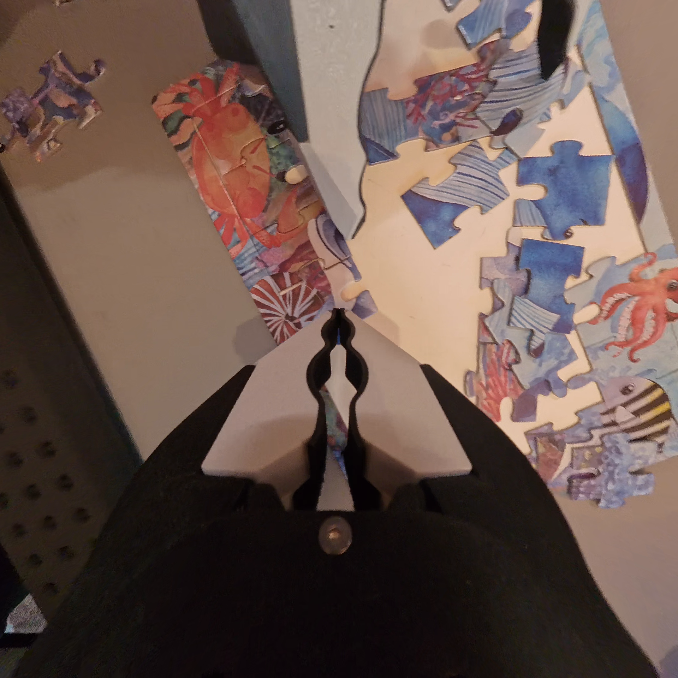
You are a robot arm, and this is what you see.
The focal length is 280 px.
Distance of the spot at (297, 397) from the lens? -> 82 mm
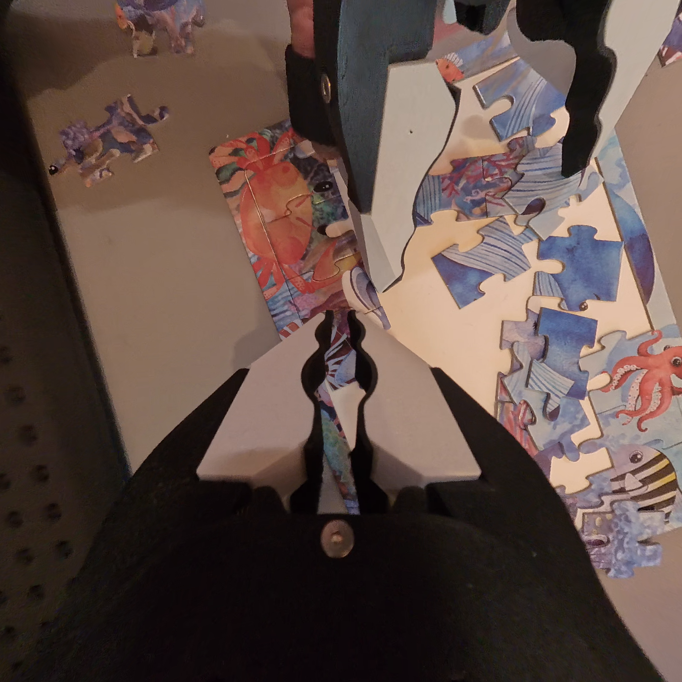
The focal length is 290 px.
Distance of the spot at (465, 356) from the lens? -> 168 mm
